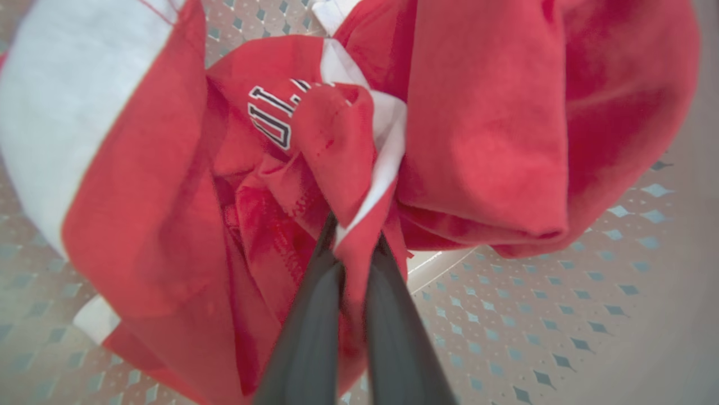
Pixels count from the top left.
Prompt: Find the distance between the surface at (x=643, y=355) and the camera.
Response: 4 in

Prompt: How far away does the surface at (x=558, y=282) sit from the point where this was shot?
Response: 6 in

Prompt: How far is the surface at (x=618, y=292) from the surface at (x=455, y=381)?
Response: 4 in

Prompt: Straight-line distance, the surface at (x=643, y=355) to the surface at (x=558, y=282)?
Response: 2 in

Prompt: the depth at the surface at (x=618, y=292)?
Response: 5 in

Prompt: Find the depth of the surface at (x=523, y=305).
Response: 6 in

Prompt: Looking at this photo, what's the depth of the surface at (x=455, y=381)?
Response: 5 in

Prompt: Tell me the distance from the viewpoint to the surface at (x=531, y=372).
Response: 5 in

